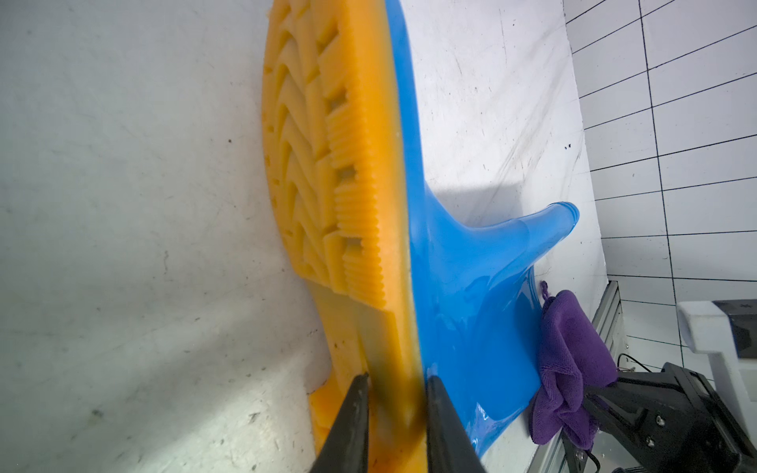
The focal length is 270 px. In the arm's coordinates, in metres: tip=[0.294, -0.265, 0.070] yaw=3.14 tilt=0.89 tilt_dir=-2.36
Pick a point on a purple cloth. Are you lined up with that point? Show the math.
Purple cloth: pixel (577, 362)
Spot straight below the gripper: (388, 386)
Error right in the image ≈ 0.236 m
Error up in the image ≈ -0.043 m (measured in the arm's xy plane; from this camera angle, the point appears above the landing spot)
Image right, in the arm's axes = (cos(yaw), sin(yaw)) = (cos(3.14), sin(3.14)) = (-1.000, 0.002)
Image up, in the arm's axes = (-sin(yaw), cos(yaw)) = (-0.002, -1.000)
Move = error right × image right + error up × image up = 0.236 × (-1.000, 0.002) + (-0.043) × (-0.002, -1.000) = (-0.236, 0.043) m
Goal = tip + move = (0.294, -0.265) + (-0.236, 0.043) = (0.058, -0.222) m
Length of the move = √((-0.236)² + 0.043²) = 0.240 m
Lined up (within 0.02 m)? 0.240 ≥ 0.02, so no
